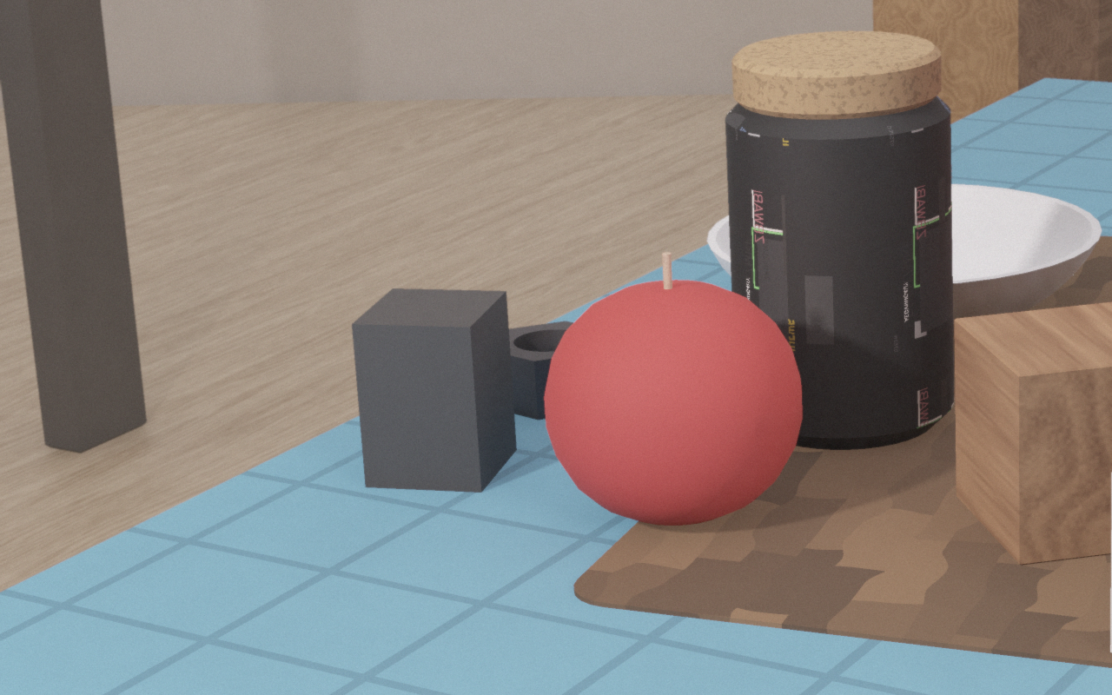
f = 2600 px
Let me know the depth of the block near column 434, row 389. About 78.3 centimetres.
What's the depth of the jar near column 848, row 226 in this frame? 77.5 centimetres, roughly.
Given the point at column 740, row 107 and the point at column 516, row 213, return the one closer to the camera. That would be the point at column 740, row 107.
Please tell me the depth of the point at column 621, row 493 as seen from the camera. Roughly 72.7 centimetres from the viewpoint.
